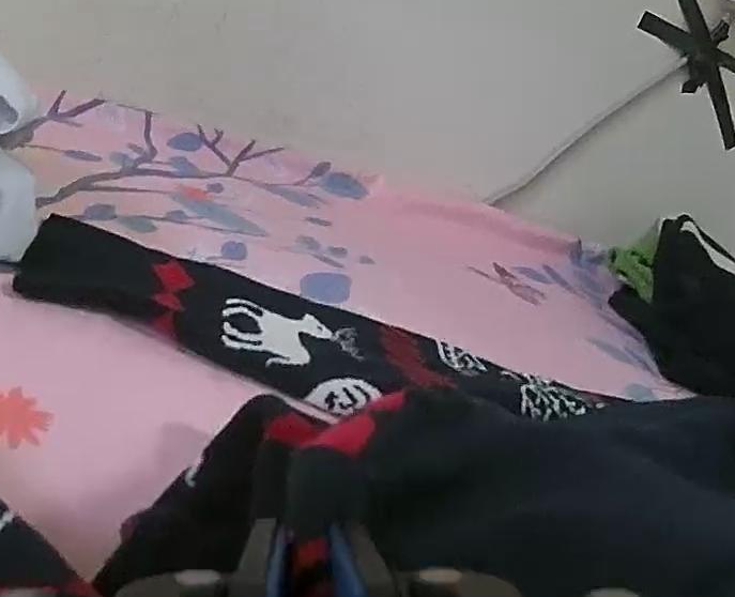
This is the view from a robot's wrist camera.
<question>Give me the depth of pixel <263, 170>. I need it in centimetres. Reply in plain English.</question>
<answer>Measured from the camera, pixel <263, 170> is 62.2 cm away.</answer>
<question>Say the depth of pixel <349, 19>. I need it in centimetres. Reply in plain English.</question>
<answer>In this image, the depth of pixel <349, 19> is roughly 59.8 cm.</answer>
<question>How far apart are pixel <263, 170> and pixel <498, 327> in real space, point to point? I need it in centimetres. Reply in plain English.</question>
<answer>Taking depth into account, pixel <263, 170> and pixel <498, 327> are 23.3 cm apart.</answer>
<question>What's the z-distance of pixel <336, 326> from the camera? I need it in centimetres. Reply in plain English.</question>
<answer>The scene depth at pixel <336, 326> is 38.2 cm.</answer>
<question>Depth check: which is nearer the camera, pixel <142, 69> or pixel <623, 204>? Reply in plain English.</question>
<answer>Between pixel <142, 69> and pixel <623, 204>, the one that comes first in depth is pixel <142, 69>.</answer>
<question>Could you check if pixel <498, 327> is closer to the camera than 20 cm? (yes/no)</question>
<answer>no</answer>
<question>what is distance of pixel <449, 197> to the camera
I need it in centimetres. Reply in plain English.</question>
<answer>From the viewpoint of this photo, pixel <449, 197> is 70.7 cm away.</answer>
